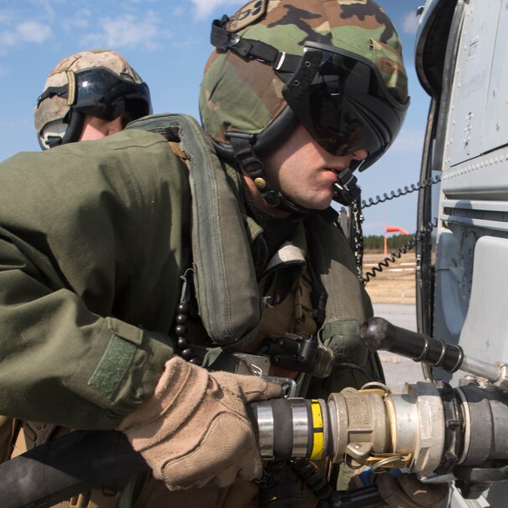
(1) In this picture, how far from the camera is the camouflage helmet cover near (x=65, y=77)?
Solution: 1.983 m
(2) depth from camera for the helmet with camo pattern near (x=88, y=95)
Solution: 1.939 m
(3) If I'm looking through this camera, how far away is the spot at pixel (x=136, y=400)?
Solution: 0.818 m
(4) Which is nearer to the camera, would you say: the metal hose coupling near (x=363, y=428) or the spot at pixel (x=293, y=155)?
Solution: The metal hose coupling near (x=363, y=428)
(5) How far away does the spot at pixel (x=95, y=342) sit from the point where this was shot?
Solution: 0.813 m
